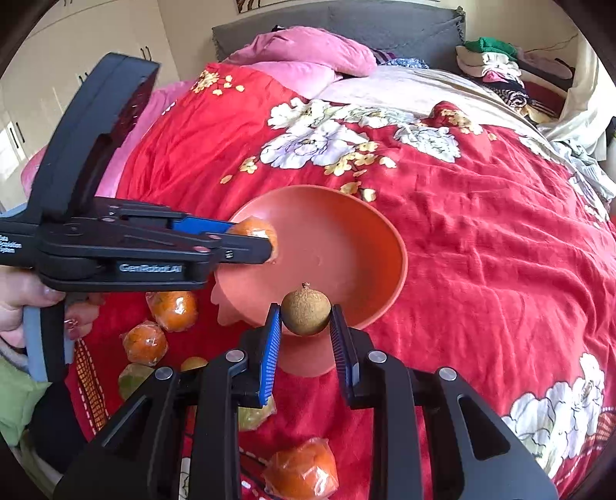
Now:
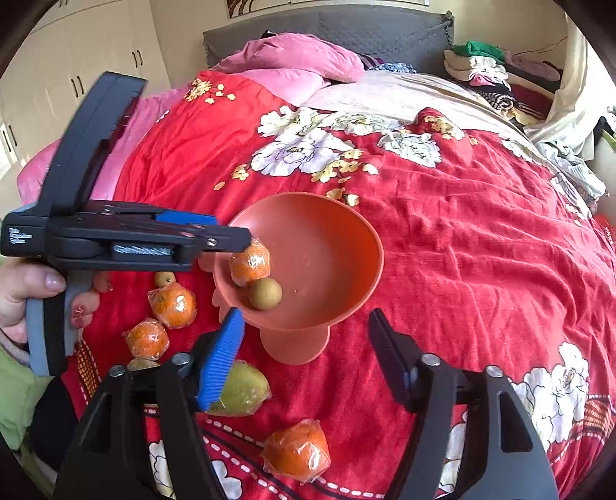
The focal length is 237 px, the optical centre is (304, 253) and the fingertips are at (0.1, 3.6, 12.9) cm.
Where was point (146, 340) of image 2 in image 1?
[142, 344]
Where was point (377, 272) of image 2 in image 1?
[400, 275]
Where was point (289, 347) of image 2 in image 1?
[298, 358]
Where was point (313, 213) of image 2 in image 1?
[326, 207]
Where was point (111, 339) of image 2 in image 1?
[109, 341]
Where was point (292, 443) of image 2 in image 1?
[297, 468]
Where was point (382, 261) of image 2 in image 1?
[405, 263]
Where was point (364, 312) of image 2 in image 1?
[382, 320]
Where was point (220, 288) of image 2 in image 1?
[221, 286]
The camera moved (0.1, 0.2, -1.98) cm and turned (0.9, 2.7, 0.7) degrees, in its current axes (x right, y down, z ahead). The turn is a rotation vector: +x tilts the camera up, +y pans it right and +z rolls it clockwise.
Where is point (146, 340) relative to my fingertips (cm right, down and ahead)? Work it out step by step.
Same point in image 1: (142, 344)
Lens distortion: noticeable, but triangulation still works here
Without the rotation = (142, 344) rotated by (-0.9, -2.7, -0.7) degrees = (125, 354)
Disparity in x = 125 - 146 = -21 px
Pixels from centre = 125 - 304 = -179 px
Depth = (focal length · move right - pixels from centre · move ahead) / disparity = (237 · 0.1 - (-179) · (-1.98)) / (-21) = (23.7 - 354.42) / (-21) = -330.72 / (-21) = 15.7 cm
Right of the camera ≈ -13.4 cm
Down from the camera ≈ 7.4 cm
Offset = (right, down, depth) - fingertips = (-13.4, 7.4, 15.7) - (0.1, 3.6, 12.9) = (-13.5, 3.8, 2.8) cm
Between the fingers? no
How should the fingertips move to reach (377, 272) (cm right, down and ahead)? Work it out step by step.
Same point in image 1: (400, 275)
Lens distortion: small
Without the rotation = (400, 275) rotated by (-0.9, -2.7, -0.7) degrees = (388, 277)
Disparity in x = 388 - 377 = 11 px
Pixels from centre = 388 - 304 = 84 px
Depth = (focal length · move right - pixels from centre · move ahead) / disparity = (237 · 0.1 - 84 · (-1.98)) / 11 = (23.7 - (-166.32)) / 11 = 190.02 / 11 = 17.3 cm
Right of the camera ≈ 5.5 cm
Down from the camera ≈ 1.5 cm
Offset = (right, down, depth) - fingertips = (5.5, 1.5, 17.3) - (0.1, 3.6, 12.9) = (5.4, -2.1, 4.4) cm
Between the fingers? no
